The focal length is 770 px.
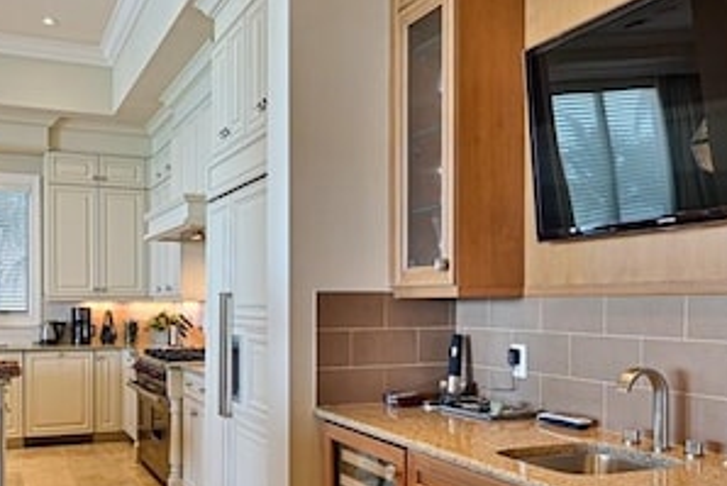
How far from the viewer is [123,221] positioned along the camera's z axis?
24.1ft

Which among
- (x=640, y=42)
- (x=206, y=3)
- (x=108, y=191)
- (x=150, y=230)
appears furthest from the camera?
(x=108, y=191)

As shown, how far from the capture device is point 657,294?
225cm

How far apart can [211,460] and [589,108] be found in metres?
2.70

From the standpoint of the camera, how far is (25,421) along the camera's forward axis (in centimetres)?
656

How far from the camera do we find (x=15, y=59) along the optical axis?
6.43m

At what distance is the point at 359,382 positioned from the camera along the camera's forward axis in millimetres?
2994

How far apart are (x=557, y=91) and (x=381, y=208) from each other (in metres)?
0.84

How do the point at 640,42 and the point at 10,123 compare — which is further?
the point at 10,123

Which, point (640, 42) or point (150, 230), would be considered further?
point (150, 230)

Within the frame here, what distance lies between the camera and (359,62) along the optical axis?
3.10 meters

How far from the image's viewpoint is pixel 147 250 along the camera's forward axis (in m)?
7.35

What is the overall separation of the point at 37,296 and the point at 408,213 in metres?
5.19

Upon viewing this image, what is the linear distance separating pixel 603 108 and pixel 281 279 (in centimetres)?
130

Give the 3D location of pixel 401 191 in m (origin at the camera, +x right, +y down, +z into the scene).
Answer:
(0.14, -0.19, 3.05)

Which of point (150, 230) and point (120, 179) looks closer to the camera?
point (150, 230)

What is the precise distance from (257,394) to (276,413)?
1.19 feet

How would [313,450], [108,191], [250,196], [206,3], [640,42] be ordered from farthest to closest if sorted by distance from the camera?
[108,191] > [206,3] > [250,196] > [313,450] > [640,42]

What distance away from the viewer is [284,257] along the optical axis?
296 cm

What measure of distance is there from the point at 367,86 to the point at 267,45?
0.56 m

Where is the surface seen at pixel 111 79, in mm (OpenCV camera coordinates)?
(-2199, -1400, 6730)

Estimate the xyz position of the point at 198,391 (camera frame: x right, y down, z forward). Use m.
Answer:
(-0.98, 0.88, 4.44)

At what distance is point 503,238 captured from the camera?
9.13 feet
